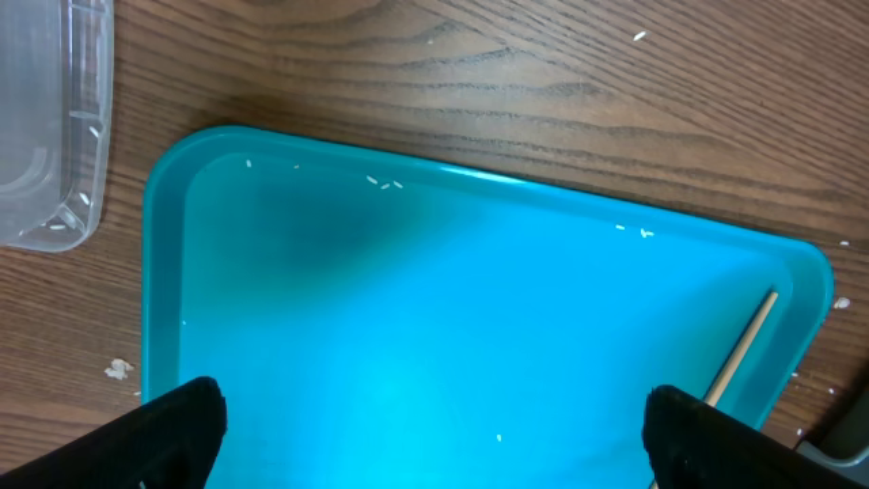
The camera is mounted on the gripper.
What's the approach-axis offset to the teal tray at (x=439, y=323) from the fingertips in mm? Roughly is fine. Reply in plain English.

It's 154 millimetres.

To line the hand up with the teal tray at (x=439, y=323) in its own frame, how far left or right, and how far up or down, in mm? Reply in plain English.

The gripper should go 3 millimetres to the right and 92 millimetres down.

